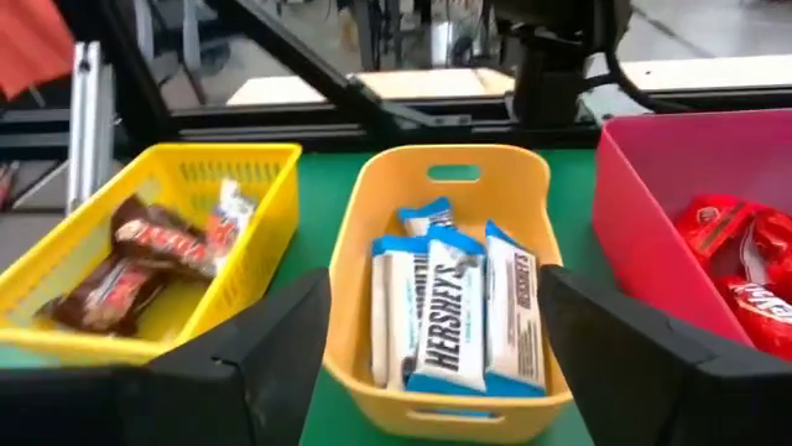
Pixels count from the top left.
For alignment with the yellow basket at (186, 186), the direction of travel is left.
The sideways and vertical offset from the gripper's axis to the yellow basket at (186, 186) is 0.159 meters to the left and 0.021 meters down.
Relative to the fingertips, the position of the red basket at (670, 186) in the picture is higher.
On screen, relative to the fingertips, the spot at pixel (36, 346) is lower.
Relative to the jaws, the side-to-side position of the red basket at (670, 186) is 0.169 meters to the right.
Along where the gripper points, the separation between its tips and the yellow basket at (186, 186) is 0.179 meters.
